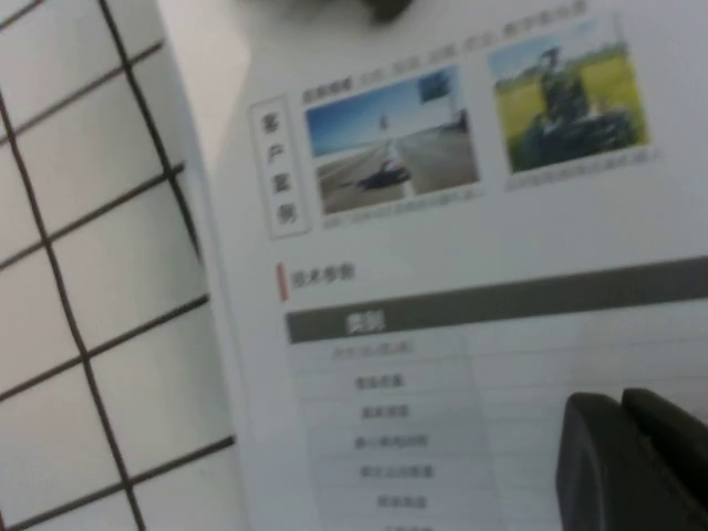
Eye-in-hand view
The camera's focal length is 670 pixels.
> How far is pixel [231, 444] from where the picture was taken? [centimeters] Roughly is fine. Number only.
22
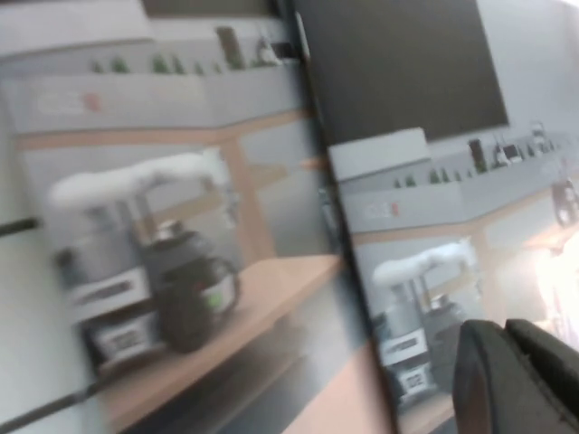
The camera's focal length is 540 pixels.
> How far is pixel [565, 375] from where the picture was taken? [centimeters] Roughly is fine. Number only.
9
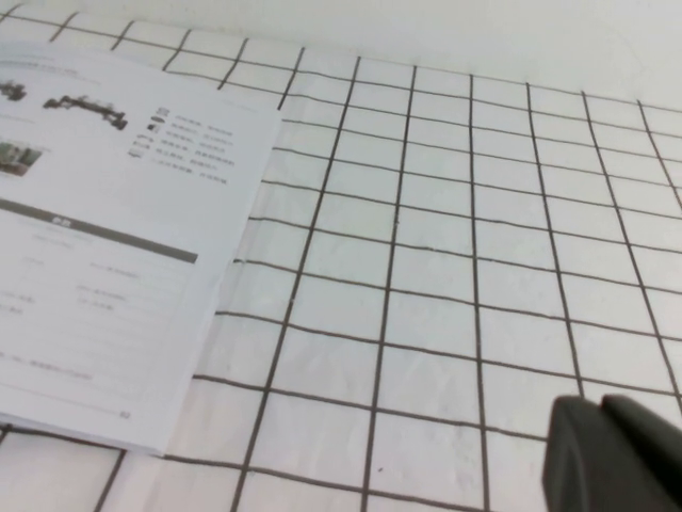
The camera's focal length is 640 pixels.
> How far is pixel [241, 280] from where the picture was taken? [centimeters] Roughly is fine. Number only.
33
